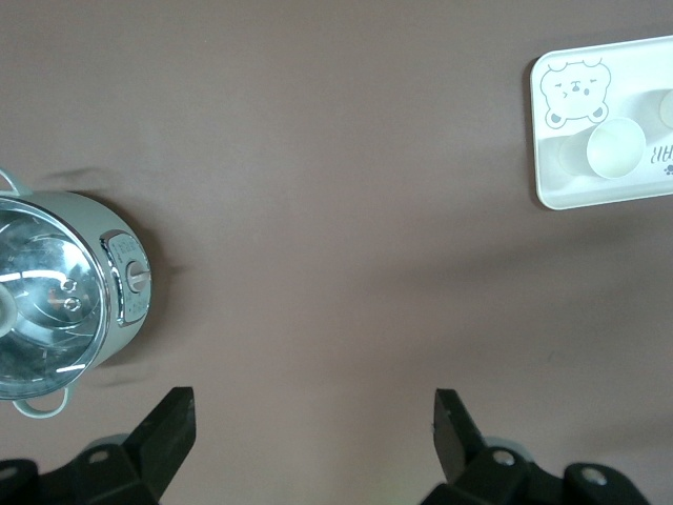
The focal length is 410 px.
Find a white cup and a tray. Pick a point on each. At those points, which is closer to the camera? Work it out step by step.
White cup: at (608, 149), depth: about 51.2 cm
Tray: at (585, 86), depth: about 58.0 cm
Comparison: 51.2 < 58.0
Closer: white cup
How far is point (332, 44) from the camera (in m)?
0.56
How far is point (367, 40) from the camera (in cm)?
56.2
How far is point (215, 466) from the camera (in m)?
0.66
